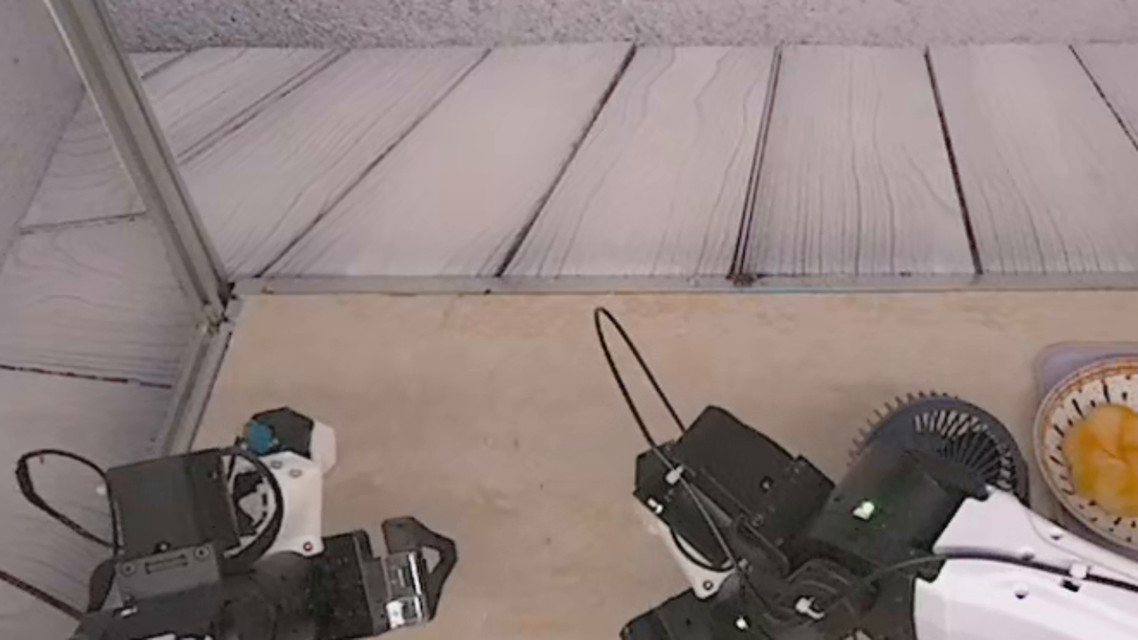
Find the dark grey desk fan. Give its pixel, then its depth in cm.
(969, 444), 97.0 cm
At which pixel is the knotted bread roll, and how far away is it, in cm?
(1121, 459), 105.4 cm
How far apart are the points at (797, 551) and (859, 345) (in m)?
0.64
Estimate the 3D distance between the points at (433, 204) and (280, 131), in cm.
14.6
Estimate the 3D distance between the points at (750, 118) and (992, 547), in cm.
66.1
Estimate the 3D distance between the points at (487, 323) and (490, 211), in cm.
10.5
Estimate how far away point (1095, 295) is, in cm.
123.7
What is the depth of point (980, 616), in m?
0.54
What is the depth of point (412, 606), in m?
0.79
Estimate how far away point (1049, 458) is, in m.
1.07
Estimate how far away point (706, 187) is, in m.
1.19
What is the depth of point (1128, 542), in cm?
101.6
